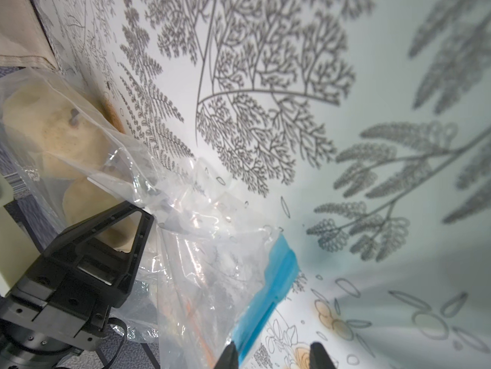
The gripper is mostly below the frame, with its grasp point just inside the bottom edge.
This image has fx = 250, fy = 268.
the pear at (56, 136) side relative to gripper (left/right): left
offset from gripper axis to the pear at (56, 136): left by 16.7 cm; up by 4.9 cm
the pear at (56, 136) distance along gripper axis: 13.5 cm
